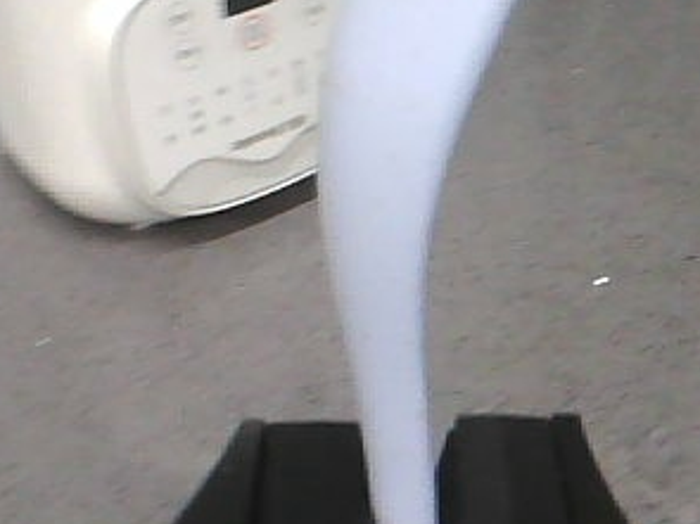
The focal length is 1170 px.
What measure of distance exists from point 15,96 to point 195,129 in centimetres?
9.2

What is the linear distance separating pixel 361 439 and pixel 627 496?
1.240 ft

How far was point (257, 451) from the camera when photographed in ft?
0.353

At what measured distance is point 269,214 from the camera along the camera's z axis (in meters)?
0.663

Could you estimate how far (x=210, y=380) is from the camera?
0.554 meters

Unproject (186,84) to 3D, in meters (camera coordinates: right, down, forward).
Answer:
(-0.082, -0.089, 0.588)

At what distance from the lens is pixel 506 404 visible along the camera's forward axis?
51.1 centimetres

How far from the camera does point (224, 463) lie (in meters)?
0.105

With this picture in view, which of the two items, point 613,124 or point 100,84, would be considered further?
point 613,124

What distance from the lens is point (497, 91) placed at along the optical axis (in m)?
0.752

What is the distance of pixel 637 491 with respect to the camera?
46.3 centimetres

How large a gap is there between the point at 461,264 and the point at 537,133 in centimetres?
14.0

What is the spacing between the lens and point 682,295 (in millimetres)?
555

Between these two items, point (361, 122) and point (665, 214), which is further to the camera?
point (665, 214)

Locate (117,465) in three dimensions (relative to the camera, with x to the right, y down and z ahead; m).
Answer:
(-0.099, 0.087, 0.515)

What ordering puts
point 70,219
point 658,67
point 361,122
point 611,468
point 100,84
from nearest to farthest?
point 361,122, point 611,468, point 100,84, point 70,219, point 658,67

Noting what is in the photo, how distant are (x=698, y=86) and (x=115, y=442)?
0.425 metres

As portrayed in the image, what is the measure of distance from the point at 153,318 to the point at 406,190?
0.512m

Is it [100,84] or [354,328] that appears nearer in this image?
[354,328]

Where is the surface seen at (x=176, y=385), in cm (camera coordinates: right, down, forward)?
(-8.0, 5.7, 55.3)

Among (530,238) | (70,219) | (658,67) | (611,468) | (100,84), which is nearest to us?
(611,468)

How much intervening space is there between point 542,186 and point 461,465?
1.836 ft

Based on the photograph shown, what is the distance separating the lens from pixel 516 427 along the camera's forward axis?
0.109 metres
